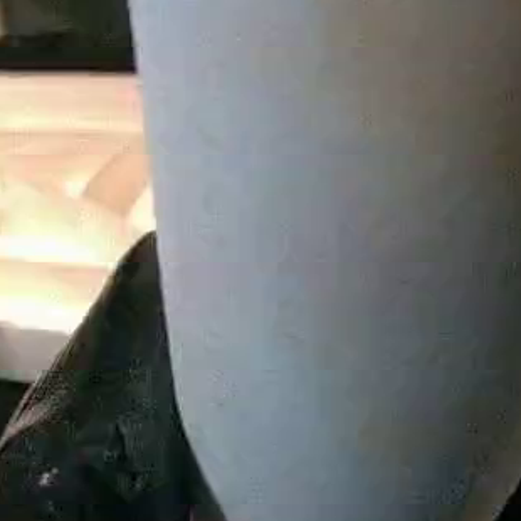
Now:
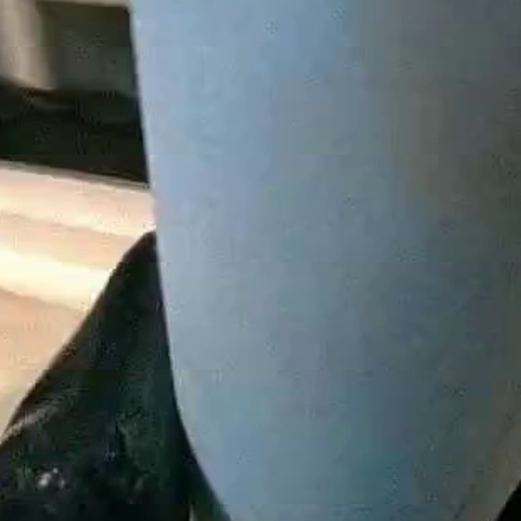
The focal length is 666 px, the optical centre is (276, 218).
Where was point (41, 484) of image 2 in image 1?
on the gripper
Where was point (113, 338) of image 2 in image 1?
on the gripper
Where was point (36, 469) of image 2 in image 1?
on the gripper
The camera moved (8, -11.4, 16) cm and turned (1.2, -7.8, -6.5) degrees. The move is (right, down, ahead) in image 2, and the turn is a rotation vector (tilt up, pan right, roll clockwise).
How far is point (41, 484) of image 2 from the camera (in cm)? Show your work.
In image 1: it moves with the camera, so can't triangulate
Estimated depth ~ 6.0 cm
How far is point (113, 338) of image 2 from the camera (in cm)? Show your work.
In image 1: it moves with the camera, so can't triangulate
Estimated depth ~ 7.4 cm
